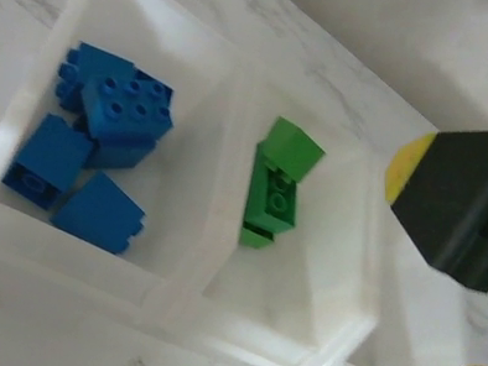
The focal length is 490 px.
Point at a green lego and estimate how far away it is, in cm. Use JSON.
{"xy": [289, 147], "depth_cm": 32.8}
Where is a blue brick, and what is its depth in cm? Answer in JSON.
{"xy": [98, 214], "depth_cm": 27.4}
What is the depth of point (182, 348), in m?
0.319
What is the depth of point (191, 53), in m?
0.317
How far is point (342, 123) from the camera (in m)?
0.512
